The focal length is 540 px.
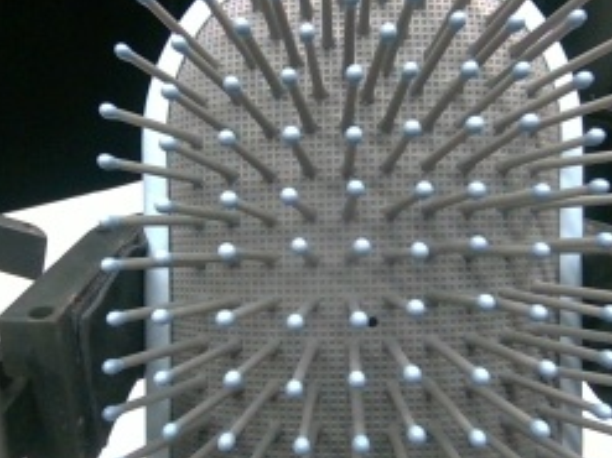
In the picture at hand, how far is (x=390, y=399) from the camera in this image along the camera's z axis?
81 mm

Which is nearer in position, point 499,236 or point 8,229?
point 499,236

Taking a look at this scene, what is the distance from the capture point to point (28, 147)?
2.958 ft

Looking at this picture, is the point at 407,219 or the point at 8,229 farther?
the point at 8,229

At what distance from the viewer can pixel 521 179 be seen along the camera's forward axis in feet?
0.275

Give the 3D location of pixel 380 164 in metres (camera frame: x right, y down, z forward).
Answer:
(0.011, -0.010, 0.082)

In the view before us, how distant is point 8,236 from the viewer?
22.9 centimetres

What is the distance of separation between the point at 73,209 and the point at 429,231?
509 millimetres

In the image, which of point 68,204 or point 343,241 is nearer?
point 343,241

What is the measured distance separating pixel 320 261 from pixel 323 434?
27 millimetres

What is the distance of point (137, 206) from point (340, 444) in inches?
19.70

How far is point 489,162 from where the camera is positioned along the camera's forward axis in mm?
83

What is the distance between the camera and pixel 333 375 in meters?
0.082

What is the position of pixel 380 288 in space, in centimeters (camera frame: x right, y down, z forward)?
(1.1, 0.9, 8.2)

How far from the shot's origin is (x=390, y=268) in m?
0.082

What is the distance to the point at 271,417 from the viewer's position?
0.272 feet

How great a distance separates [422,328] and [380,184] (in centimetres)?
2.3

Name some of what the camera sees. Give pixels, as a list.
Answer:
- hairbrush [358, 246]
